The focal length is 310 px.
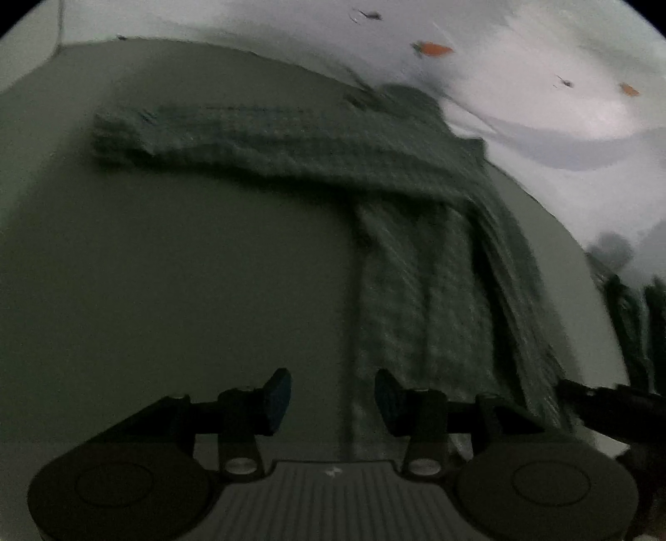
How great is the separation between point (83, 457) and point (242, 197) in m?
0.217

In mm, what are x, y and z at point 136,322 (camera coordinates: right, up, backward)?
(-113, -8, -154)

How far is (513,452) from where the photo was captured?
60mm

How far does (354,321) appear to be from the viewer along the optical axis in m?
0.224

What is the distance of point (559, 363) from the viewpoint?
0.314 meters

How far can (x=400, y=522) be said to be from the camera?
45 millimetres

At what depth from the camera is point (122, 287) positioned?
0.158 metres

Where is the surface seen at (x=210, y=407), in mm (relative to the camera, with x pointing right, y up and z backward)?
(-38, -30, -87)

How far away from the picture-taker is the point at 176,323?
0.543 ft

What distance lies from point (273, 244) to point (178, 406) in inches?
6.24

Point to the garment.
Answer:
(416, 271)

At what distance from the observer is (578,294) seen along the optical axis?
461 mm

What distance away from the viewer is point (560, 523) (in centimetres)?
3.6

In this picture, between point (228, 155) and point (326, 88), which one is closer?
point (228, 155)

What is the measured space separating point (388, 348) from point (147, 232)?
0.188 meters

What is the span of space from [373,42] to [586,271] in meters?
0.676

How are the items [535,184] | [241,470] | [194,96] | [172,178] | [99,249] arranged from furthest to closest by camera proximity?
[535,184], [194,96], [172,178], [99,249], [241,470]

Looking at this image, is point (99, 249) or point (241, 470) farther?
point (99, 249)
